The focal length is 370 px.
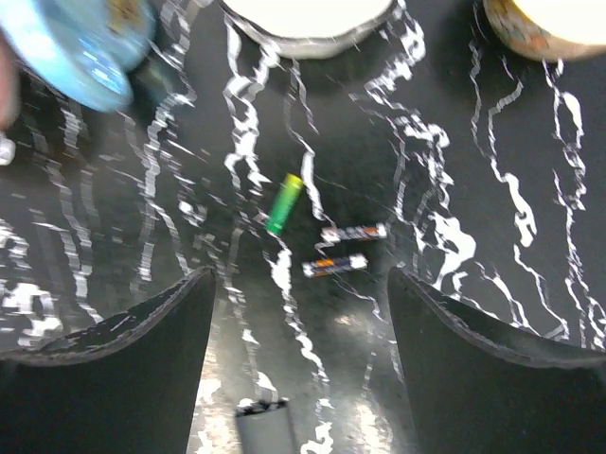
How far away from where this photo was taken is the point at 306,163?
27.1cm

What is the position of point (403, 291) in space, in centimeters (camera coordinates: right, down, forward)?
(3.3, 2.1, 12.6)

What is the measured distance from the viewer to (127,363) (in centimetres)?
7.6

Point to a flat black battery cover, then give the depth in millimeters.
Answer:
[263, 429], 261 millimeters

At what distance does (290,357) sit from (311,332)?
0.024 m

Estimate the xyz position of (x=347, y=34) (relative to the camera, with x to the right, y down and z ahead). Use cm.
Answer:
(2.6, -12.3, 23.1)

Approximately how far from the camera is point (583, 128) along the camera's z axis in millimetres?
267

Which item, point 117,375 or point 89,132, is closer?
point 117,375

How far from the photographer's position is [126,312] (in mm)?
98

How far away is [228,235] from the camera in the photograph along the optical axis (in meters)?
0.270

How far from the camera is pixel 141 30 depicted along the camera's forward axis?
0.846 feet

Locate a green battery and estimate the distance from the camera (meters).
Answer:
(283, 203), 0.263 meters

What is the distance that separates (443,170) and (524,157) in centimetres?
6.0

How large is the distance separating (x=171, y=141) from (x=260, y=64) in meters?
0.087

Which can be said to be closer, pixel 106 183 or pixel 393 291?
pixel 393 291

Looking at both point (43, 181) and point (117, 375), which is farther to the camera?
point (43, 181)

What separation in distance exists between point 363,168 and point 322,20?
10.0cm

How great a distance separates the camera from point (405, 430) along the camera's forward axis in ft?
0.859

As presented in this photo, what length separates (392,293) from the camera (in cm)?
14.2
